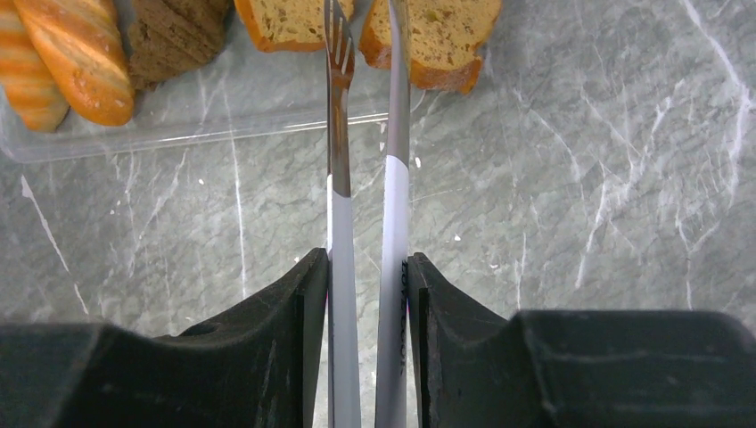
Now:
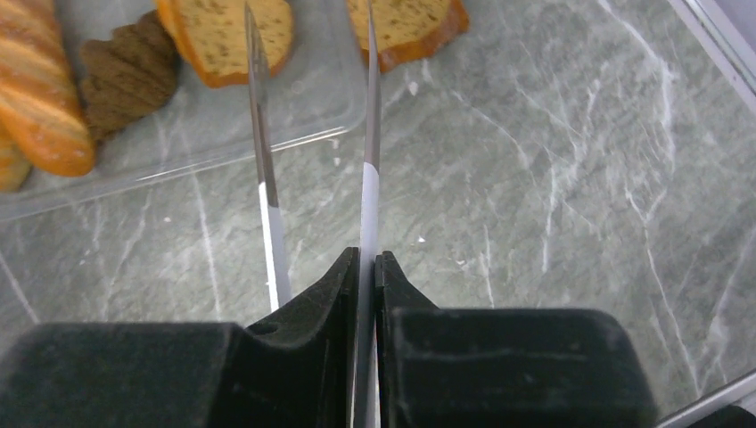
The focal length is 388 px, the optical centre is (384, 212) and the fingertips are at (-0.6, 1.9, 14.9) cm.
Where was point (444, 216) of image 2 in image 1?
[484, 217]
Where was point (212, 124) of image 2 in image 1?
[256, 89]
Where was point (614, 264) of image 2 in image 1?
[649, 290]
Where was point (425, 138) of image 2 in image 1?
[477, 135]
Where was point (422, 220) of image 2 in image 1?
[461, 219]
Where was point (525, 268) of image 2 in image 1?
[558, 281]
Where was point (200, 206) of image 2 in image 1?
[235, 172]
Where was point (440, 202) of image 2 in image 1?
[482, 203]
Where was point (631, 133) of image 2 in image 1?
[694, 159]
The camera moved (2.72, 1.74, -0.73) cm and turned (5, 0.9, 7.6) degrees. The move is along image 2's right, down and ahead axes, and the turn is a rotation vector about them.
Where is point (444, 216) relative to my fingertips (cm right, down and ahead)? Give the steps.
In image 1: (484, 217)
Lens distortion: small
Without the rotation = (484, 217) rotated by (-5, -0.9, -7.6) degrees = (480, 238)
Parallax in x = 480 - 444 = 36 px
Pixels from centre = 480 - 384 = 96 px
Depth = (focal length × move right - pixels from centre × move ahead) / parallax = (388 × 2.72 - 96 × (-0.73)) / 36 = (1055.36 - (-70.08)) / 36 = 1125.44 / 36 = 31.3 cm
Right of the camera = (x - centre x) × depth / focal length = (444 - 384) × 31.3 / 388 = 4.8 cm
Down from the camera = (y - centre y) × depth / focal length = (216 - 212) × 31.3 / 388 = 0.3 cm
From the fingertips = (right, down, depth) - fingertips = (4.8, 0.3, 31.3) - (-0.6, 1.9, 14.9) = (5.4, -1.6, 16.4) cm
Between the fingers? no
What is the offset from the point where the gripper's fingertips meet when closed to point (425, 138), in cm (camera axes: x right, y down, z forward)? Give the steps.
In image 1: (477, 135)
Lens distortion: small
Without the rotation = (477, 135) rotated by (-5, -0.9, -7.6) degrees = (461, 159)
Parallax in x = 461 - 425 = 36 px
Pixels from centre = 461 - 384 = 77 px
Depth = (focal length × move right - pixels from centre × move ahead) / parallax = (388 × 2.72 - 77 × (-0.73)) / 36 = (1055.36 - (-56.21)) / 36 = 1111.57 / 36 = 30.9 cm
Right of the camera = (x - centre x) × depth / focal length = (425 - 384) × 30.9 / 388 = 3.3 cm
Down from the camera = (y - centre y) × depth / focal length = (138 - 212) × 30.9 / 388 = -5.9 cm
From the fingertips = (right, down, depth) - fingertips = (3.3, -5.9, 30.9) - (-0.6, 1.9, 14.9) = (3.9, -7.8, 16.0) cm
Between the fingers? no
